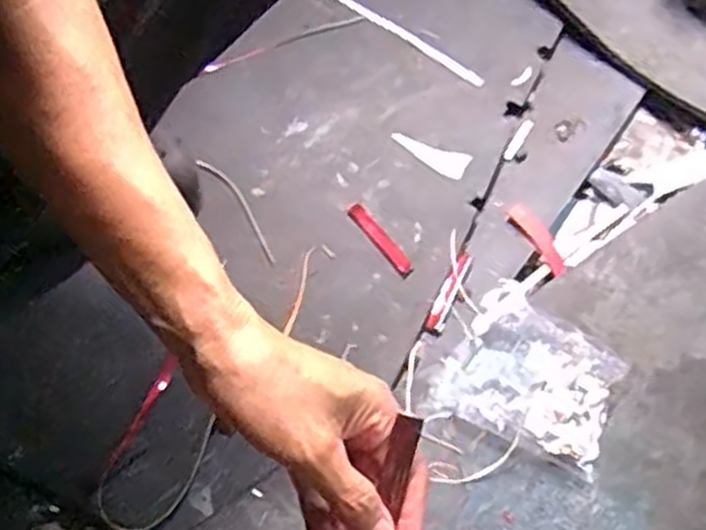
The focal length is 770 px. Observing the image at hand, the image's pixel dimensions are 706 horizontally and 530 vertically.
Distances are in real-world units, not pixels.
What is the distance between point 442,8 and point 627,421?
48.5 cm

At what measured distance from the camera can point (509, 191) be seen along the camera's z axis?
2.572 ft

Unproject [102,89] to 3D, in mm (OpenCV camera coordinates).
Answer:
(-118, -82, 353)

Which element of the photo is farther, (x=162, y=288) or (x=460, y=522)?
(x=460, y=522)

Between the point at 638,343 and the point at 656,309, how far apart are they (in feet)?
0.146

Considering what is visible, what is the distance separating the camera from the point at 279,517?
0.583 metres

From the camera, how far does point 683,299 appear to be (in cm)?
75.3

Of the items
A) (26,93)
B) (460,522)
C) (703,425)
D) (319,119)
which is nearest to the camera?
(26,93)

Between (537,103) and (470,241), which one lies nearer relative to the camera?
(470,241)

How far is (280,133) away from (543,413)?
358 mm

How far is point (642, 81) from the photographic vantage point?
3.001ft

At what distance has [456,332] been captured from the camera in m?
0.704

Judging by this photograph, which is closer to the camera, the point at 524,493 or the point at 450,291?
the point at 524,493

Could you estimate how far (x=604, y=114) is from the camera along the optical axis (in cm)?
87.6

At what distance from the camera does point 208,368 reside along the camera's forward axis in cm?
35.0

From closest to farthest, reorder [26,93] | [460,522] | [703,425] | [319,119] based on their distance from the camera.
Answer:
1. [26,93]
2. [460,522]
3. [703,425]
4. [319,119]

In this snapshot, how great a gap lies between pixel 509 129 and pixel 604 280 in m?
0.185

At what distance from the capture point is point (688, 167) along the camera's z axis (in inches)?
34.52

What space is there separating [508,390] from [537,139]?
297 millimetres

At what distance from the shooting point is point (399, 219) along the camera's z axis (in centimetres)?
73.5

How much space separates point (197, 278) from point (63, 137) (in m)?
0.089

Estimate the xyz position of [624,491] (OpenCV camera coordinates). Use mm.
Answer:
(218, 186, 654)

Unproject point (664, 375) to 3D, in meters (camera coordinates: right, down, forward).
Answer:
(0.266, 0.098, 0.708)
